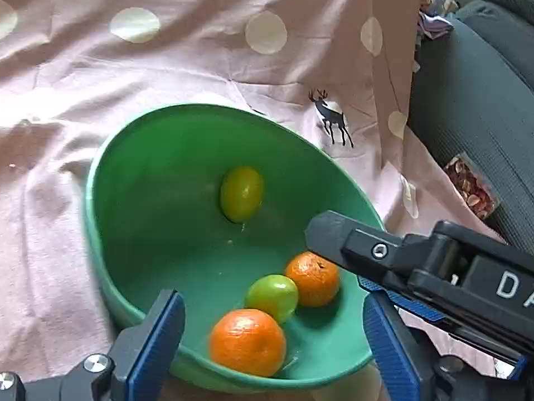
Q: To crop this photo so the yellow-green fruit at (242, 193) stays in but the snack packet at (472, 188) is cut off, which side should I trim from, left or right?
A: Right.
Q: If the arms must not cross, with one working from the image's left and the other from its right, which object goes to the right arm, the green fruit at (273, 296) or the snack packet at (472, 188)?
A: The snack packet.
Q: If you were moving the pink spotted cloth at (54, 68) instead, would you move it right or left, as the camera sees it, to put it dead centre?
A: Right.
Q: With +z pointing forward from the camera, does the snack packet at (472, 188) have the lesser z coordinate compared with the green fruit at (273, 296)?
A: No.
